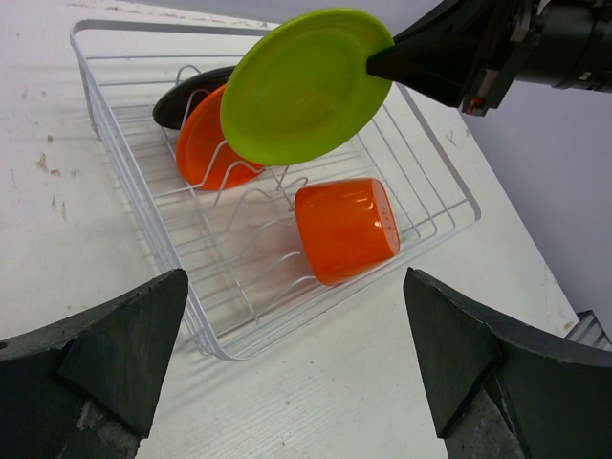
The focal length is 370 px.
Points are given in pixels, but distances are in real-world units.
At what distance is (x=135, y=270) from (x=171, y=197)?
0.296 feet

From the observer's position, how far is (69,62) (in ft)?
1.324

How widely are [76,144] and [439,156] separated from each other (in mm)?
599

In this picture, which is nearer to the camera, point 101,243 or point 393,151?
point 101,243

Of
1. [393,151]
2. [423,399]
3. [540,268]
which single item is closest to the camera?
[423,399]

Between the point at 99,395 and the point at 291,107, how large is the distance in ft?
0.897

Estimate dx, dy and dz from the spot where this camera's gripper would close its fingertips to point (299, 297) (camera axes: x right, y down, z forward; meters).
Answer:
(-0.006, 0.052, 0.288)

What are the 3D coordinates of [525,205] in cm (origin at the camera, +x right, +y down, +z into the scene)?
(47.5, -6.1, 82.3)

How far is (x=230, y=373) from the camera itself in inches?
14.19

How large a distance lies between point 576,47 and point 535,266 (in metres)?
0.625

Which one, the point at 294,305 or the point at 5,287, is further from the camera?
the point at 294,305

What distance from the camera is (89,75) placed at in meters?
0.296

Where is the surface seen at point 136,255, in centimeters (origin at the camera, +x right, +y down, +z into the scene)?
(-17.0, 2.2, 35.9)

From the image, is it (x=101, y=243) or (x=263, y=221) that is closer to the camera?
(x=101, y=243)

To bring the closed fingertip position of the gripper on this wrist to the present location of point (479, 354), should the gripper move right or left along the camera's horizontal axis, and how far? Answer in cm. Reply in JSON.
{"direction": "right", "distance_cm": 4.5}

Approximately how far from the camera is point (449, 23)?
0.795ft

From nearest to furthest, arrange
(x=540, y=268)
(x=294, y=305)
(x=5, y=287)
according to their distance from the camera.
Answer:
(x=5, y=287)
(x=294, y=305)
(x=540, y=268)

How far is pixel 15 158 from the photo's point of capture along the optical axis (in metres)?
0.340

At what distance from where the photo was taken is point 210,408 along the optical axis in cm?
33.9

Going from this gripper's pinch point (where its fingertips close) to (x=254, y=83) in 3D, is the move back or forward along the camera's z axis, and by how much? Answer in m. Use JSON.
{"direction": "forward", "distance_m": 0.123}

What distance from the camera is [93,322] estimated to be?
93 mm

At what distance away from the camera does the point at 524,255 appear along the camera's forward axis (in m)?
0.741

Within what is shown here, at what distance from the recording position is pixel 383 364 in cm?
45.7

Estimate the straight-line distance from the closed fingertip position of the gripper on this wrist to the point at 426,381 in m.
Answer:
0.058

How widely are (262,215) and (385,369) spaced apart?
241 mm

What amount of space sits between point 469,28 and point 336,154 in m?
0.340

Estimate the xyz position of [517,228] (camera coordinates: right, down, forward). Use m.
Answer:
(0.427, -0.009, 0.769)
